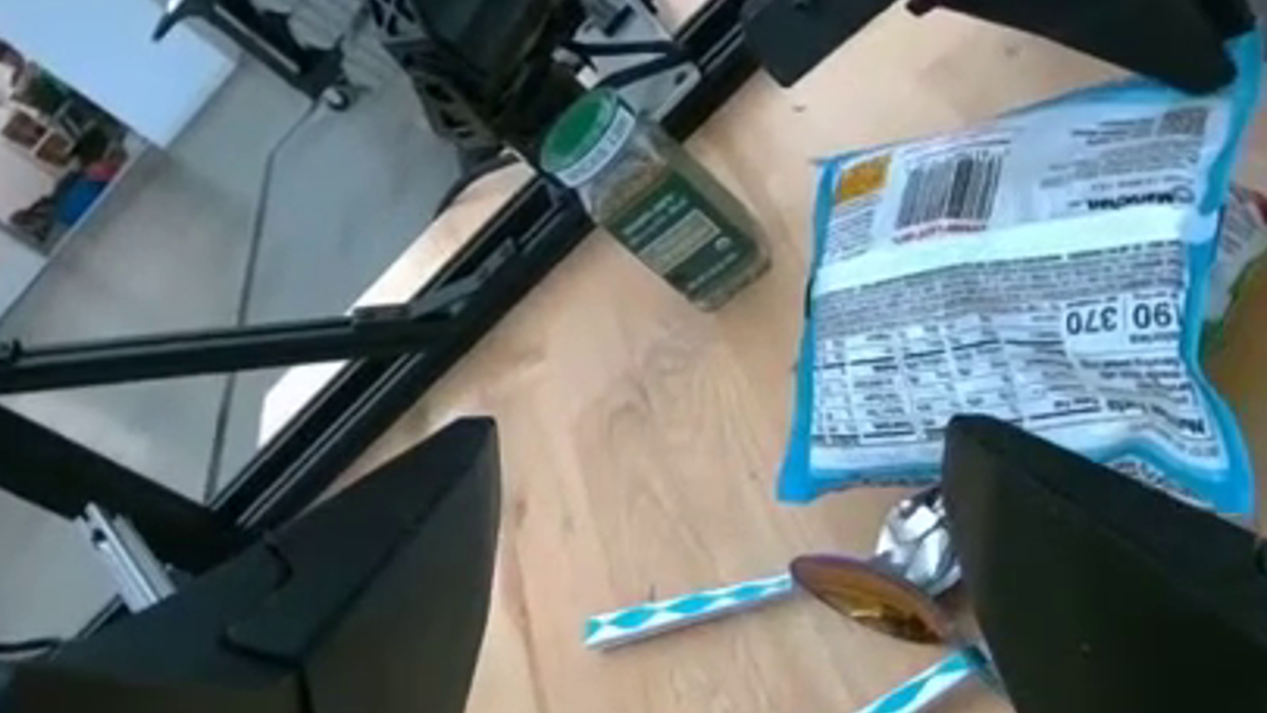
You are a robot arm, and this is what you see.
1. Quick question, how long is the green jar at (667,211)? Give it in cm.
11.2cm.
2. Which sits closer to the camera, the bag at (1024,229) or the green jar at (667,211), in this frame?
The bag.
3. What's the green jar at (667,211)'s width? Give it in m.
0.048m.
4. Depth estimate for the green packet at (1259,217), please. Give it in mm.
280mm.
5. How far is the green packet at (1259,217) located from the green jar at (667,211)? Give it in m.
0.223m.
